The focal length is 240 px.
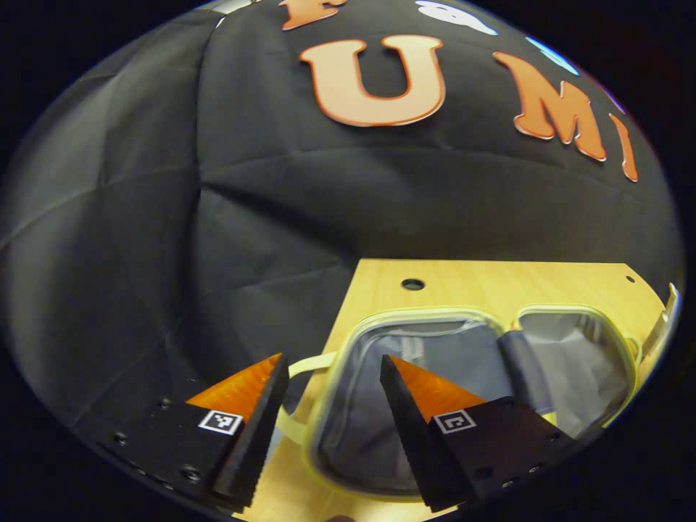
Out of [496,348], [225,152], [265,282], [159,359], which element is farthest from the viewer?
[265,282]

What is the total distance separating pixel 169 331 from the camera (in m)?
0.451

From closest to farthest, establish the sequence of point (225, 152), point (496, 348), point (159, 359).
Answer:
point (496, 348)
point (159, 359)
point (225, 152)

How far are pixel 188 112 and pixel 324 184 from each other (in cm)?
52.8

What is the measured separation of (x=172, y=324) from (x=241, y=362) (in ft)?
0.977

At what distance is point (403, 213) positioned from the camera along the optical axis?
578mm

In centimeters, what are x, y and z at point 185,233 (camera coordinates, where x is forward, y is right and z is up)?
(53.1, -45.1, 9.2)

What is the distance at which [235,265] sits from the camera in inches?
24.45

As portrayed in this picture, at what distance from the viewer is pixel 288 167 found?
0.531 metres

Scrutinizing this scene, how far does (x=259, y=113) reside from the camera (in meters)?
0.451

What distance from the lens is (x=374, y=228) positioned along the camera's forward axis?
0.620m

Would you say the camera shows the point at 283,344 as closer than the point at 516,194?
No

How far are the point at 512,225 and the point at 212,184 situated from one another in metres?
0.877

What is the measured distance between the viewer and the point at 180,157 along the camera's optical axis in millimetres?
473

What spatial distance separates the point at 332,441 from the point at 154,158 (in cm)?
75.3

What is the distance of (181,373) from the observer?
0.454 metres

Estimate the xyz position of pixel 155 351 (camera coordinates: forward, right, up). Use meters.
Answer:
(0.394, -0.486, -0.261)

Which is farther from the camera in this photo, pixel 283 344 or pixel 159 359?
pixel 283 344

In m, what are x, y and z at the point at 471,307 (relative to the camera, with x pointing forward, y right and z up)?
(0.326, 0.198, -0.083)

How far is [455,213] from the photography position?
552 mm

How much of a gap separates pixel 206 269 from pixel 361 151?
55.3 cm

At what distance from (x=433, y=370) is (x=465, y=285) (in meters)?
0.340
